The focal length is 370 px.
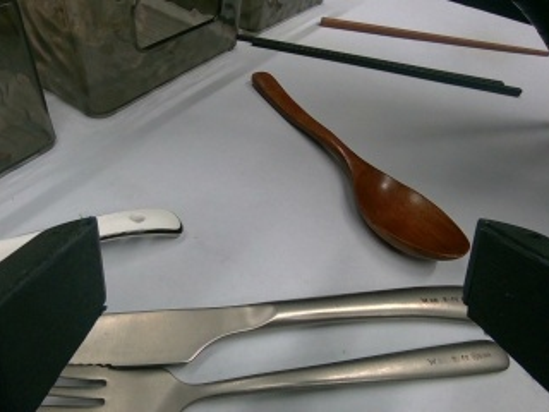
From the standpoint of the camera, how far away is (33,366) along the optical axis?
2.49 inches

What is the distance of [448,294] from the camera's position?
0.559ft

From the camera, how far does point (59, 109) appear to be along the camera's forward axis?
0.22m

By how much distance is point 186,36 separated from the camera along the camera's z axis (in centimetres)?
24.5

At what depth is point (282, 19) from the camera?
0.36m

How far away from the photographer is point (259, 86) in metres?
0.26

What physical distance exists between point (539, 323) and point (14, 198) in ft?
0.65

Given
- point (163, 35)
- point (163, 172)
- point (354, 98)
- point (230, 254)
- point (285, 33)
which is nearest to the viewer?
point (230, 254)

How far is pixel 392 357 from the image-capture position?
14.8cm

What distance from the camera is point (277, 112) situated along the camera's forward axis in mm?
255

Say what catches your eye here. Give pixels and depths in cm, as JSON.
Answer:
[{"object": "steel knife", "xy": [273, 316], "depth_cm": 14.9}, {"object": "wooden spoon", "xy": [368, 177], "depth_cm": 20.4}, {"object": "white spoon", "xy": [136, 225], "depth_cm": 15.7}, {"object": "dark chopstick", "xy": [386, 64], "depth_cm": 33.1}]

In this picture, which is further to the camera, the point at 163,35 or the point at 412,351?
the point at 163,35

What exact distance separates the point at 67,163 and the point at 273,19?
0.24 meters

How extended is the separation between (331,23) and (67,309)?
0.38 meters

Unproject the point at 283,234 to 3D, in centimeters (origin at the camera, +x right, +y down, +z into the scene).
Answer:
(0.4, 1.4, 18.4)

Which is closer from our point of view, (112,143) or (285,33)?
(112,143)

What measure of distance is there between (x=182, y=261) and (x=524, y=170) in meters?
0.24

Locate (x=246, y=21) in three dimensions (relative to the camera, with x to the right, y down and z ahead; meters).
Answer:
(-0.025, -0.161, 0.322)
